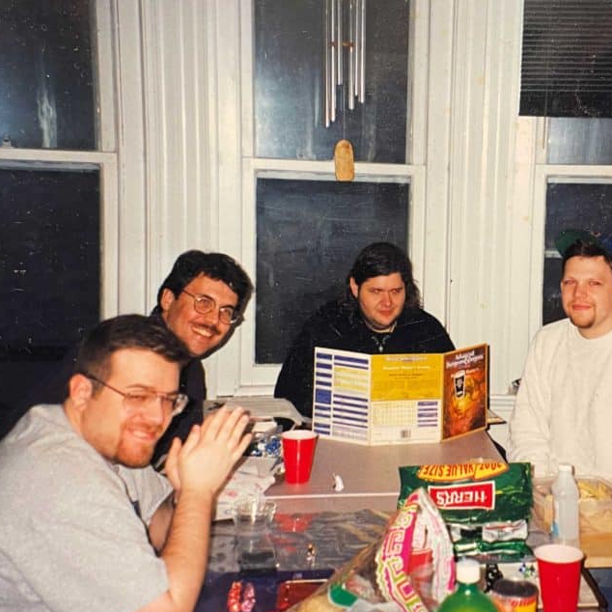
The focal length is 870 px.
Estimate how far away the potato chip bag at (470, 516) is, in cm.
200.6
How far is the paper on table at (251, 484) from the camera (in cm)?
239.8
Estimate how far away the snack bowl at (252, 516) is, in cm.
213.3
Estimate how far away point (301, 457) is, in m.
2.475
